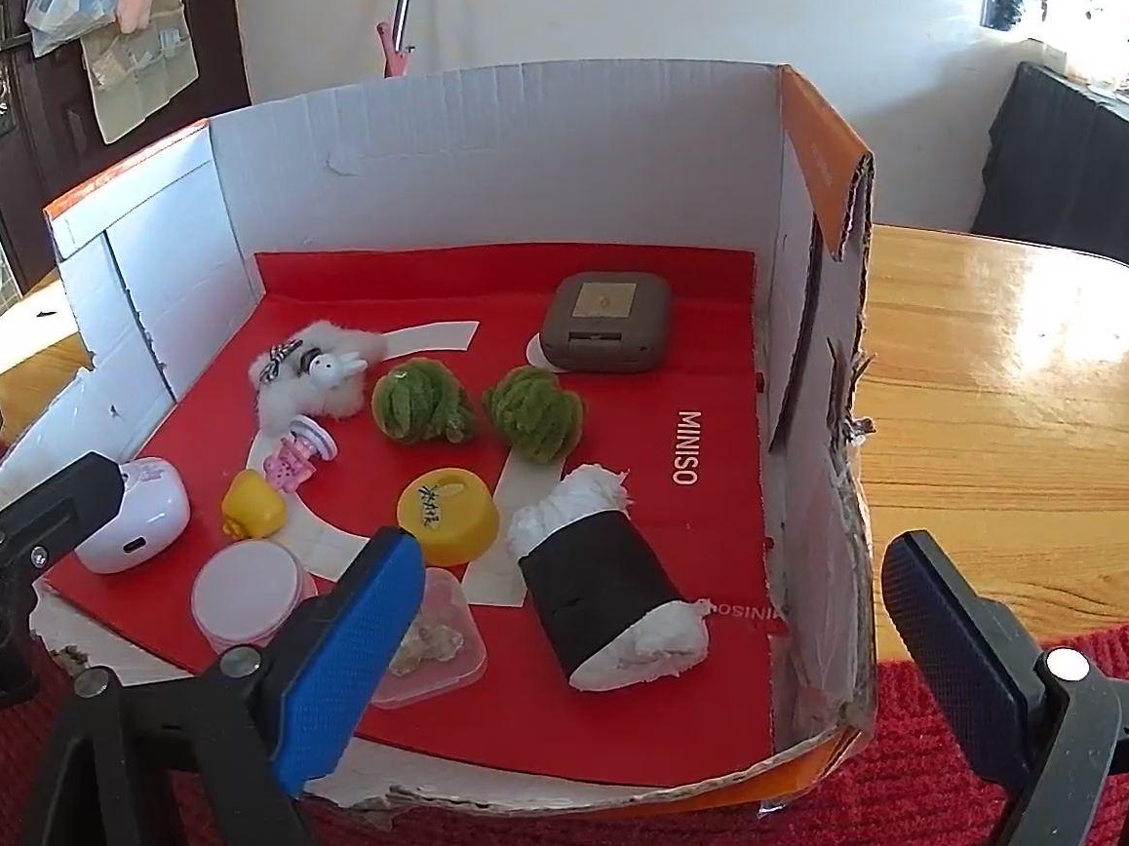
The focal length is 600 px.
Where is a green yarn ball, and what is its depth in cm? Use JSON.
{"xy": [532, 412], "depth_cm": 18.6}
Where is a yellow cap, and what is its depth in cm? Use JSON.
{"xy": [450, 514], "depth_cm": 16.2}
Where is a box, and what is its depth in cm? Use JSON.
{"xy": [662, 153], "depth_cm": 22.6}
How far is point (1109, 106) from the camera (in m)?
0.654
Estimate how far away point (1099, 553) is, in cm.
15.9
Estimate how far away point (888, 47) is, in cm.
87.7
